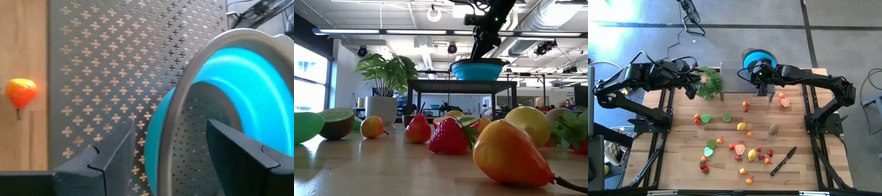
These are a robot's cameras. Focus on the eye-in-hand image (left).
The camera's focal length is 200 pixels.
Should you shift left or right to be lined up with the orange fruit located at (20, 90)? left
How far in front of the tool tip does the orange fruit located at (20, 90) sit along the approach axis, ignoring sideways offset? roughly 4.7 inches
